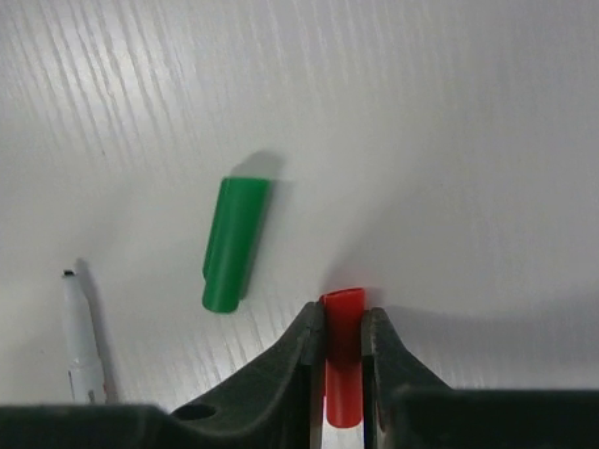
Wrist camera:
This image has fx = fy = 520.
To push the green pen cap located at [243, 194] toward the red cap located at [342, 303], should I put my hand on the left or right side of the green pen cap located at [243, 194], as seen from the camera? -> left
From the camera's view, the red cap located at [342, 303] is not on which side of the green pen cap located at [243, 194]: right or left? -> left
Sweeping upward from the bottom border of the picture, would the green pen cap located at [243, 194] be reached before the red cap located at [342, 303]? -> no
